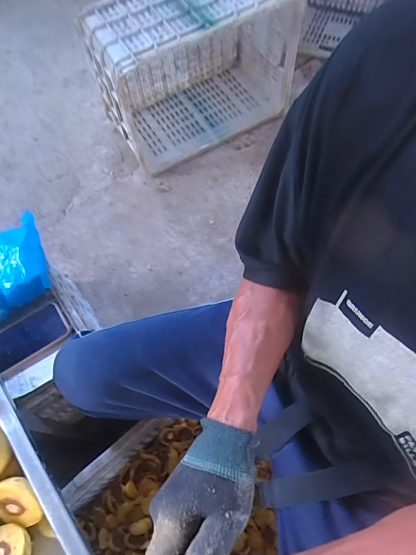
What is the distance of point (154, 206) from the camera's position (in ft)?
3.717

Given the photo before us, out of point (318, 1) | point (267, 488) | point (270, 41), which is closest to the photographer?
point (267, 488)

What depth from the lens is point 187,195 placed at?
3.757 ft

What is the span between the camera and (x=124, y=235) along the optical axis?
109.0 cm

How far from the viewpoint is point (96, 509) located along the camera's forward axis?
0.717 m

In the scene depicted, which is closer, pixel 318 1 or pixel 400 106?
pixel 400 106

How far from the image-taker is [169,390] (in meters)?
0.460

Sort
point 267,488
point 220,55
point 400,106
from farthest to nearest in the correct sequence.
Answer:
point 220,55, point 267,488, point 400,106

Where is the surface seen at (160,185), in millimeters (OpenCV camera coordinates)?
(-143, -275, 1161)

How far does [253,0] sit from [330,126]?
95.7cm

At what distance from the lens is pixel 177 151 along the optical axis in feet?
4.013

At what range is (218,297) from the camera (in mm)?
1039

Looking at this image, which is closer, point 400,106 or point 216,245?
point 400,106

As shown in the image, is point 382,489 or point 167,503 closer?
point 167,503

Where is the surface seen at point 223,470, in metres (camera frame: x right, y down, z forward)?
(0.012, 0.159, 0.306)

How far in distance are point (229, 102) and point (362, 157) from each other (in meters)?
1.142

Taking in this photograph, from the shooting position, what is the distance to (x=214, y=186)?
1.190 meters

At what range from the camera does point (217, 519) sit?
0.280m

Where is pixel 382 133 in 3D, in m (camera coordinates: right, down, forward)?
(0.109, -0.089, 0.241)

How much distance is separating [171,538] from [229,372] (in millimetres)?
148

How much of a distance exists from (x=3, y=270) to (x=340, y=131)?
0.642m

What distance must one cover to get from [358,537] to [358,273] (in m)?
0.234

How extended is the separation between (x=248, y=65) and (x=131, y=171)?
554 millimetres
